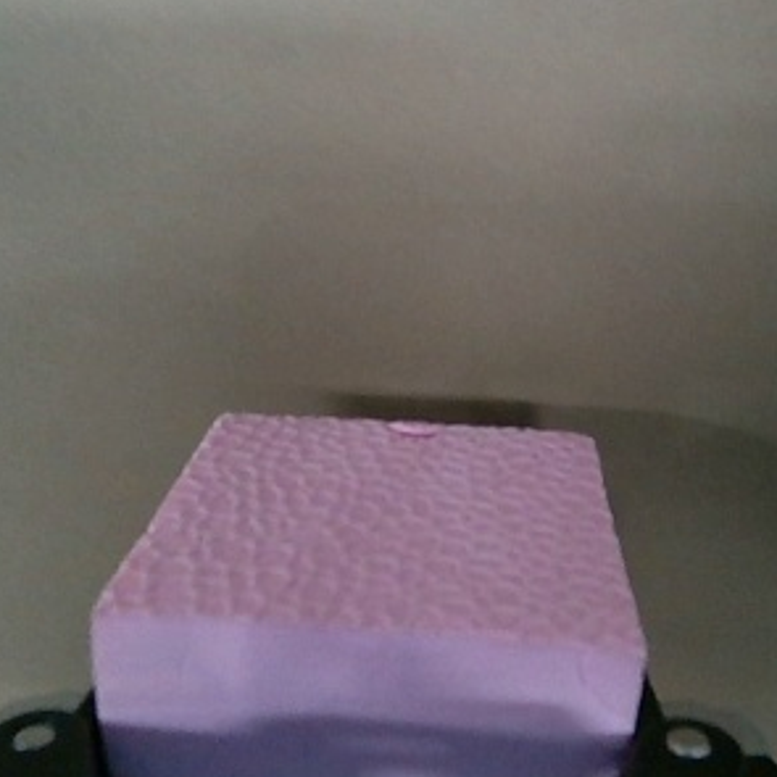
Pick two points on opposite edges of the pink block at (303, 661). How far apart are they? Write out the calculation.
True span ≈ 5.8 cm
Endpoints: (95, 659), (643, 666)
Span in pixels = √((643 - 95)² + (666 - 659)²) = 548 px
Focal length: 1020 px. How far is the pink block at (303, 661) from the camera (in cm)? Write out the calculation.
Depth = focal length × true span / span in pixels = 1020 × 5.8 / 548 = 10.8 cm
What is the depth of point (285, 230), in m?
0.171
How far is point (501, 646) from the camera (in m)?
0.106
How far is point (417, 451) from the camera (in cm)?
14.5
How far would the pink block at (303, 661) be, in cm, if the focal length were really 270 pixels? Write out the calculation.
Depth = focal length × true span / span in pixels = 270 × 5.8 / 548 = 2.9 cm
